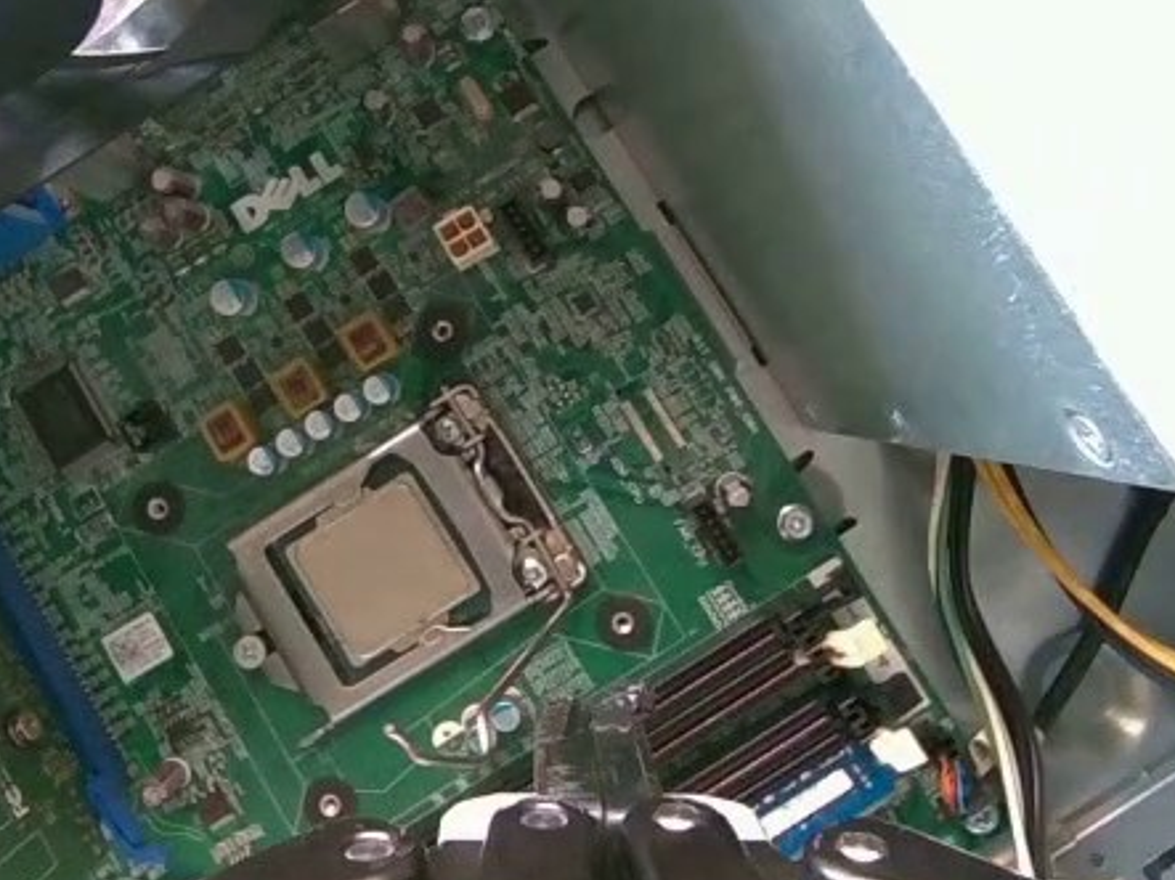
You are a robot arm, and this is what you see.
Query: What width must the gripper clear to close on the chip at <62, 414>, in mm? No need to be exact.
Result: About 15 millimetres across.
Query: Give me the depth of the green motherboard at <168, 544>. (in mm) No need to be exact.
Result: The depth is 235 millimetres.
